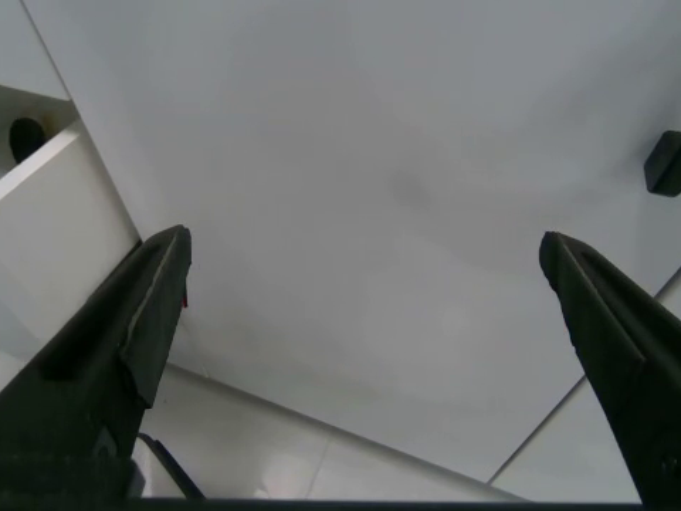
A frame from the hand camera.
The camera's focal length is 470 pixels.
distance from the surface at (571, 464) to the surface at (231, 471) in cm? 41.3 cm
Find the distance between the surface at (596, 203) and the camera. Give it in cm. 23.0 cm
Which one is closer to the lens, the surface at (592, 50) or the surface at (231, 471), in this image? the surface at (592, 50)
What depth would a depth sensor at the camera report for the surface at (613, 199) in cm? 22.4 cm
Can you tell how far the surface at (290, 173) is from the camera in cm? 30.5 cm
Would you say the surface at (571, 464) sits under 22 cm away from the camera? Write 1 for yes and 0 for no. 0
